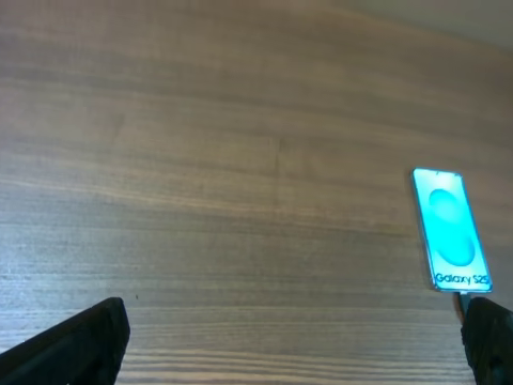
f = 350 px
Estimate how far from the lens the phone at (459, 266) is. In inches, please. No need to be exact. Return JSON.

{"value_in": 14}

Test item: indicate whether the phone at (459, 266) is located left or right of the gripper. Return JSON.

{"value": "right"}

